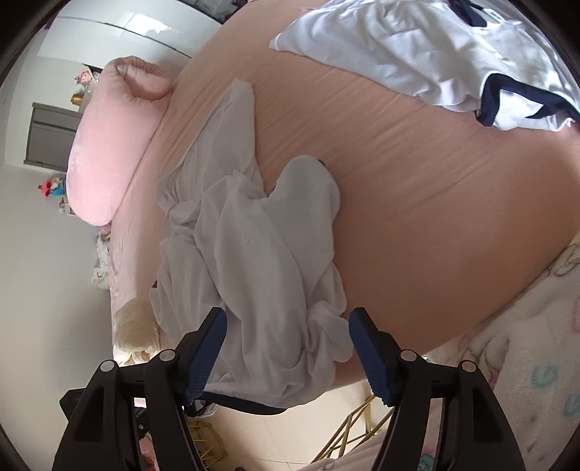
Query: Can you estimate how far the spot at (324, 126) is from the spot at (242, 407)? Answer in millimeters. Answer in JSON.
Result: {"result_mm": 298}
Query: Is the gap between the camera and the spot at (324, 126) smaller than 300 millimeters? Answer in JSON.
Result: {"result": true}
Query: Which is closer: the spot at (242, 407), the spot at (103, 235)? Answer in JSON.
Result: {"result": "spot at (242, 407)"}
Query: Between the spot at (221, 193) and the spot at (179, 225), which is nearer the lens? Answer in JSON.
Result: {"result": "spot at (221, 193)"}
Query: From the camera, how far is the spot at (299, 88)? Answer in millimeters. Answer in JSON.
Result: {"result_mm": 237}
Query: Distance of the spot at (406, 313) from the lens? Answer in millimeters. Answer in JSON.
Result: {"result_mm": 144}
